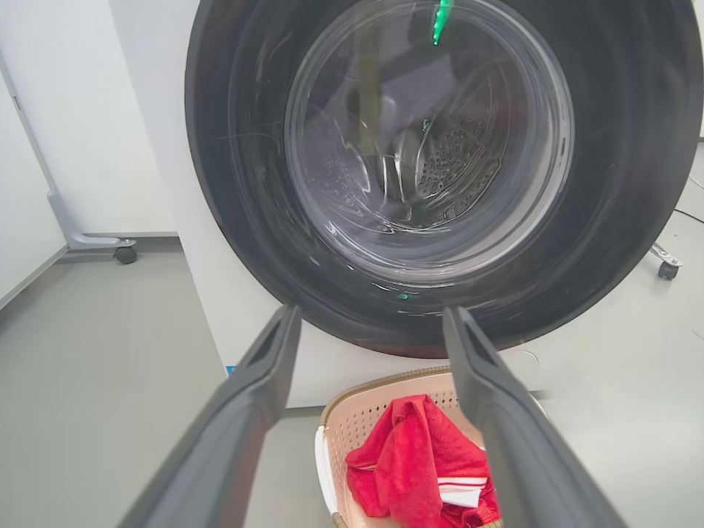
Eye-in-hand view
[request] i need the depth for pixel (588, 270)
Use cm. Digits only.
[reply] 36.7
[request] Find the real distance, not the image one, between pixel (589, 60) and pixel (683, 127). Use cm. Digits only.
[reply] 10.9
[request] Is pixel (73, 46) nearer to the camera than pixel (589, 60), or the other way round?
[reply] pixel (589, 60)
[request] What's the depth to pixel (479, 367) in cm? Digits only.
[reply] 7.6
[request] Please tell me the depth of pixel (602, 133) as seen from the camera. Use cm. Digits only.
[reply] 34.9
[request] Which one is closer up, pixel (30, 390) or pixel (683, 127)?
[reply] pixel (683, 127)
